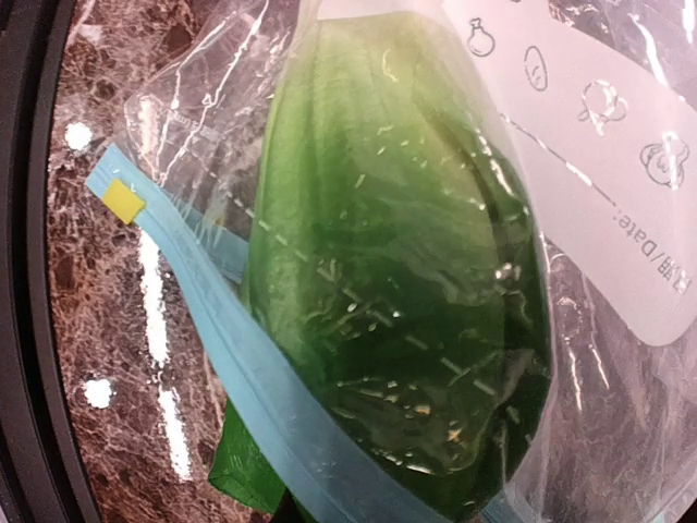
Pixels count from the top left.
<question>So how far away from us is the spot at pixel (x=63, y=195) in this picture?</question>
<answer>Roughly 11.0 cm.</answer>
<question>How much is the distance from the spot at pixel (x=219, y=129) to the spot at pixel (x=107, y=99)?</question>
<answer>Straight line: 4.9 cm.</answer>
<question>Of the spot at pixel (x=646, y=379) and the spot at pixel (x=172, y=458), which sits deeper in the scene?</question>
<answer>The spot at pixel (x=646, y=379), it's more distant.</answer>
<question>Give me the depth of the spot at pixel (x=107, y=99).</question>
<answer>The camera is 11.3 cm from the spot at pixel (x=107, y=99).</answer>
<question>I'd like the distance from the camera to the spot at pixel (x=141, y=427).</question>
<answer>11.5 cm or so.</answer>
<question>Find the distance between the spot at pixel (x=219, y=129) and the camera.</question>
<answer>It's roughly 11.9 cm from the lens.</answer>
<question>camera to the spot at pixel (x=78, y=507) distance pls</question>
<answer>Maybe 10.7 cm.</answer>
